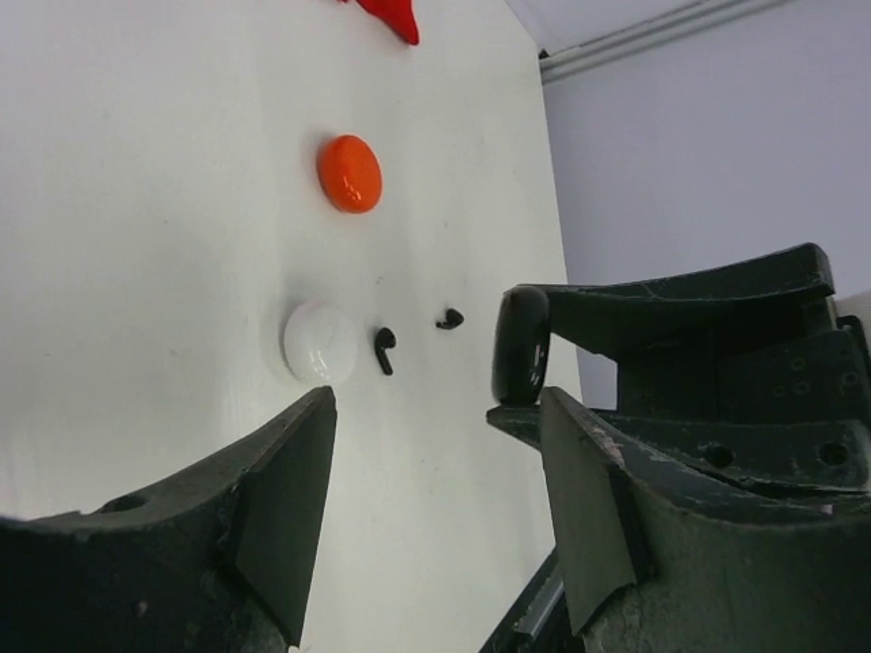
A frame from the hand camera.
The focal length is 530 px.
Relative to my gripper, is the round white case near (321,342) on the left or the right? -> left
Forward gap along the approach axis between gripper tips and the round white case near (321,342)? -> about 3.6 in
